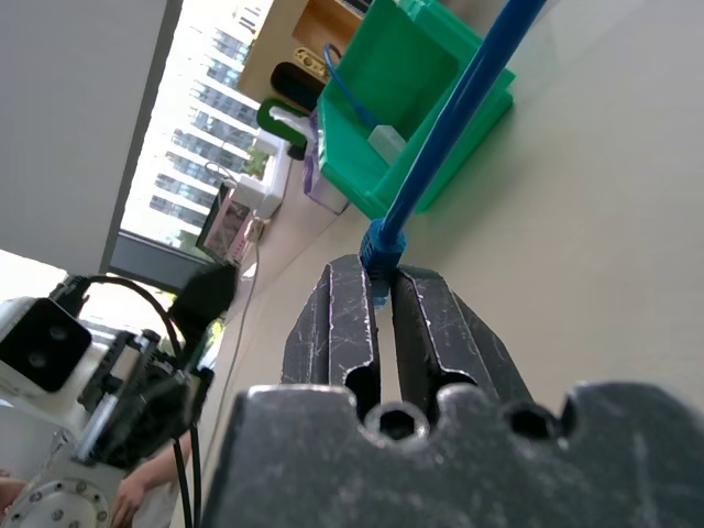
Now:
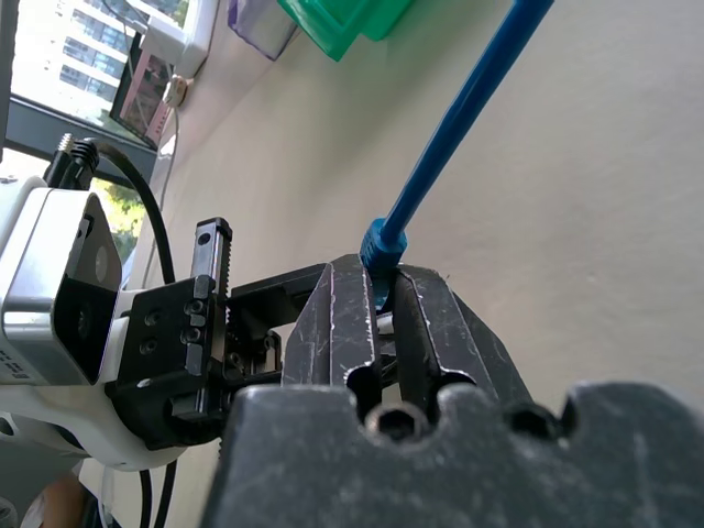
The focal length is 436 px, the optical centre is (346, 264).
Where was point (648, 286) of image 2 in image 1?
hidden
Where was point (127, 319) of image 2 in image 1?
hidden
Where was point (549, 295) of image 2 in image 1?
hidden
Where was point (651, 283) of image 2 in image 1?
hidden
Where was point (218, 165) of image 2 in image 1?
[293, 295]
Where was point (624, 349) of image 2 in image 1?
hidden
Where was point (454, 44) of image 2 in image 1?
[476, 227]
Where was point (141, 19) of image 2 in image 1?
[229, 177]
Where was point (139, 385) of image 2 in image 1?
hidden
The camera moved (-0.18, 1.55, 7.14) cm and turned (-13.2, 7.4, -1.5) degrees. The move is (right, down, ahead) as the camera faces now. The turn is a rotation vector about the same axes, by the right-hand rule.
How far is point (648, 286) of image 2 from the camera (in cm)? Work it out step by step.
In image 1: hidden, so can't triangulate
Estimated depth ≈ 10.8 cm
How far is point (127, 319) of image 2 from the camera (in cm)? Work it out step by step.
In image 1: hidden, so can't triangulate
Estimated depth ≈ 14.3 cm
